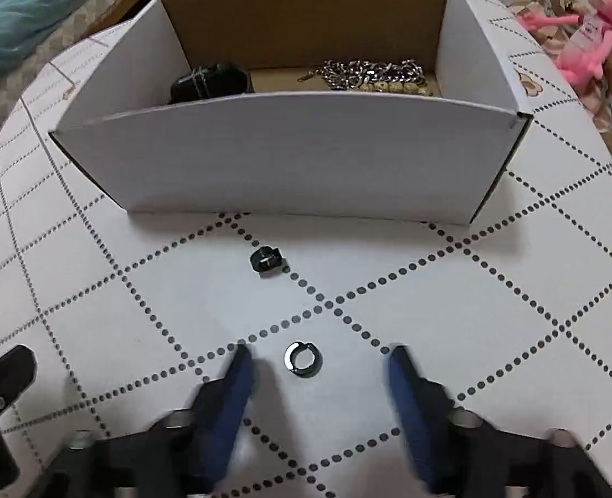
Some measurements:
Operator: How far from the camera would you say the table located at column 517, row 333 is in mm?
Robot: Roughly 121 mm
Operator: how about the box located at column 295, row 156, is it farther than 230 mm from the camera
Return a boolean.
Robot: False
Operator: What's the distance from my viewpoint to the surface at column 543, row 319 in mm?
Robot: Roughly 121 mm
Operator: What's the depth to the surface at column 237, row 275 in mm?
Robot: Roughly 148 mm
Operator: How long would a straight line from the table located at column 517, row 333 to the box located at column 295, row 156 be in mm?
Robot: Roughly 114 mm
